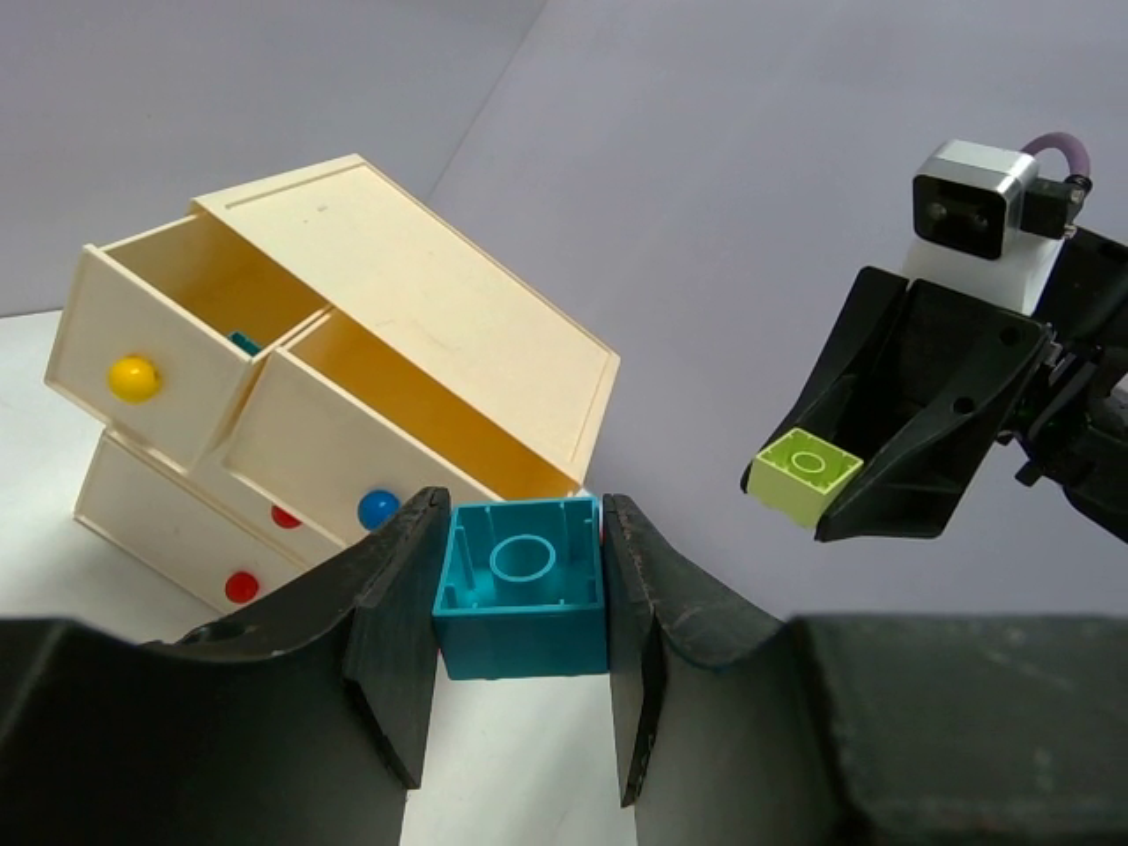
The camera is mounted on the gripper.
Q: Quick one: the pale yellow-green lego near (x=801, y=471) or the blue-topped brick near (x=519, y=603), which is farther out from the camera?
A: The pale yellow-green lego.
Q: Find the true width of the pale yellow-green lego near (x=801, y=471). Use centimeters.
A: 3.4 cm.
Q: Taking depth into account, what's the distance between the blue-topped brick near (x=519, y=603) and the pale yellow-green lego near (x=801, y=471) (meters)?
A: 0.185 m.
